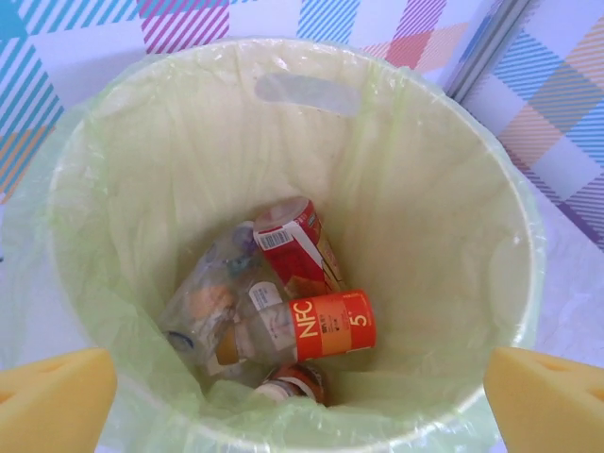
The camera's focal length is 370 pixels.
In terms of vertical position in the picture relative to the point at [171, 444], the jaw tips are further up.
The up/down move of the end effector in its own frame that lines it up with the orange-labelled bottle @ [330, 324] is 15.7 cm down.
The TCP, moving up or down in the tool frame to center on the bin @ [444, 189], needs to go 2.4 cm down.
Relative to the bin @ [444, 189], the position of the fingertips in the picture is lower.
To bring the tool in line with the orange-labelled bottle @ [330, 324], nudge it right.
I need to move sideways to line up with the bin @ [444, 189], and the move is 11.0 cm right.
